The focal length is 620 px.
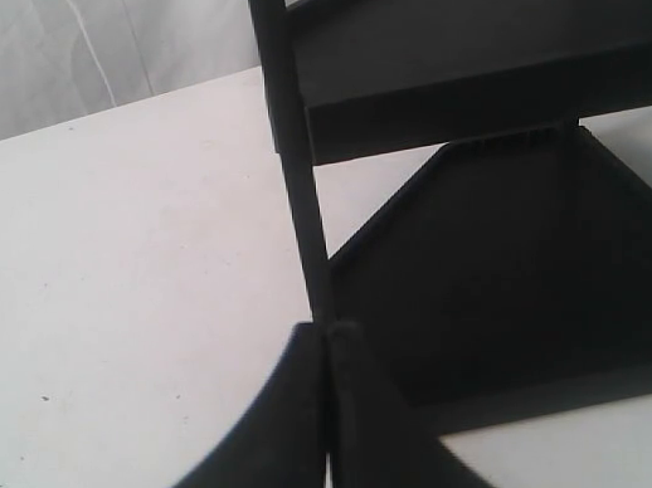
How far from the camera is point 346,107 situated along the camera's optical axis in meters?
0.194

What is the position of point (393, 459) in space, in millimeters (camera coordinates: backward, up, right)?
(-74, -25, 8)

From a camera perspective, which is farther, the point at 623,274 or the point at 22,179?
the point at 22,179

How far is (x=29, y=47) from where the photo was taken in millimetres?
680

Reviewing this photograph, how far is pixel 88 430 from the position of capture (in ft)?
1.031

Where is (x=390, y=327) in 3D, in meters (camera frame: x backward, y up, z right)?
(-0.335, -0.044, 0.035)

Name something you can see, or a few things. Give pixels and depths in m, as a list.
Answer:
- rack post (296,169): 0.200 m

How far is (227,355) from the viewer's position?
0.343 meters

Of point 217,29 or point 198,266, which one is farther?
point 217,29

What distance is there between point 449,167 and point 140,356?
260mm

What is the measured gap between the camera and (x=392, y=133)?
201 mm

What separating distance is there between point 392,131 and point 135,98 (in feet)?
2.022

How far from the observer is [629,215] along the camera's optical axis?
0.386 metres

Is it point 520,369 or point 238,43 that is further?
point 238,43

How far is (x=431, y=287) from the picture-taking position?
1.172ft

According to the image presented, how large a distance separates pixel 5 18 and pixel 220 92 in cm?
24.0

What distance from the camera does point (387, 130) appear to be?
0.200 m

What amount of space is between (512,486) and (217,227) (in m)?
0.274
